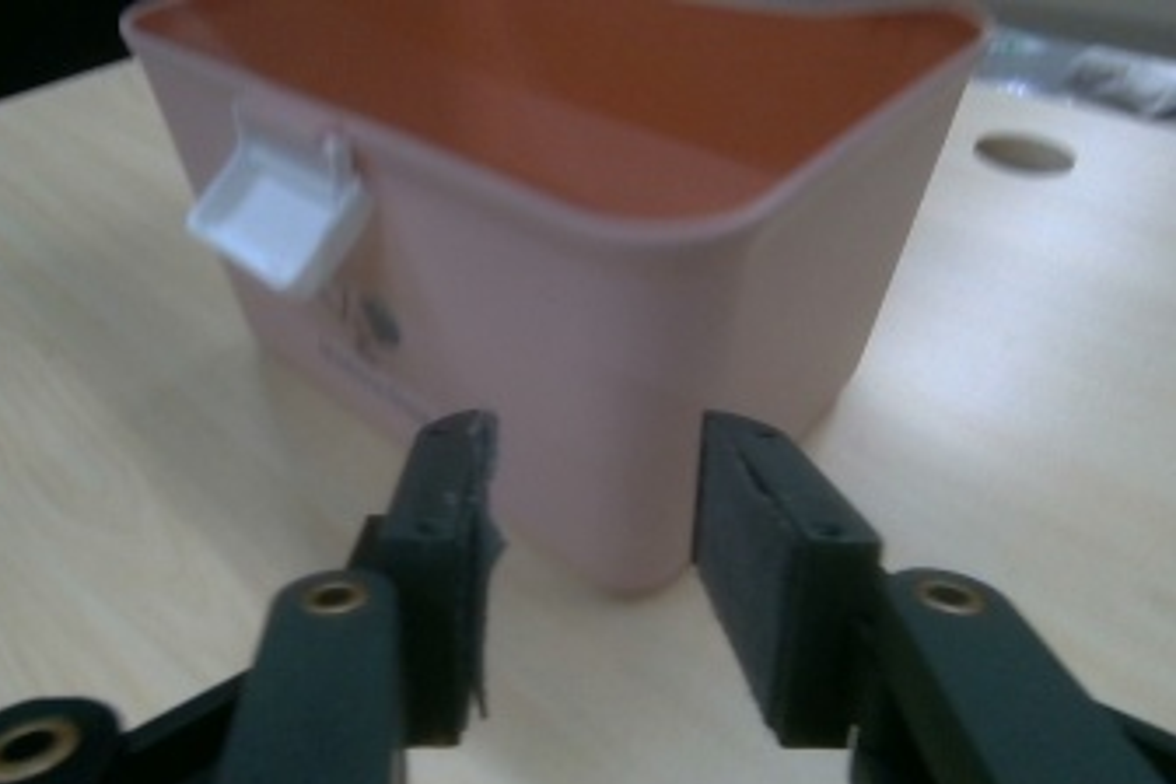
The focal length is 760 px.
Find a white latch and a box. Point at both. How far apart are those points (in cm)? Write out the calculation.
White latch: at (281, 211), depth ≈ 19.0 cm
Box: at (624, 351), depth ≈ 15.7 cm
Gap across the image ≈ 9.0 cm
Depth gap = 19.0 − 15.7 = 3.3 cm
Straight-line distance = √(gap across the image² + depth gap²) = √(9.0² + 3.3²) = 9.6 cm
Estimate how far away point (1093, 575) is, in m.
0.23
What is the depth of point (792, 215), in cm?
15.1
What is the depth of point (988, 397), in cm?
28.1
